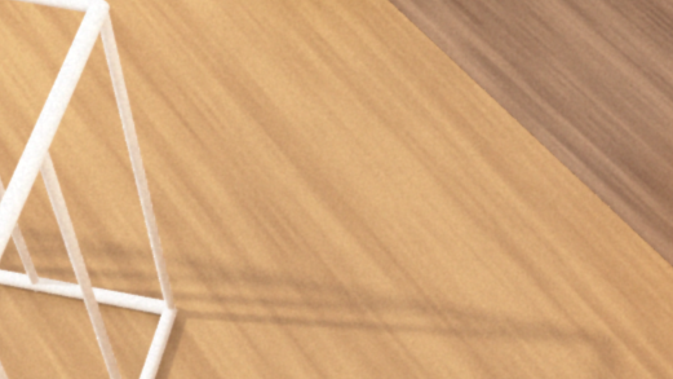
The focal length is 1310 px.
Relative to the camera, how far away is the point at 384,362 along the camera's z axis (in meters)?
0.453

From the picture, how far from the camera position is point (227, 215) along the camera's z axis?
0.489m

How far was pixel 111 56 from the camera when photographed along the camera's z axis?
0.349m

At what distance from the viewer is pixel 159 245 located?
427 millimetres

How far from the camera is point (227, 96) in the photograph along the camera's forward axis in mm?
521
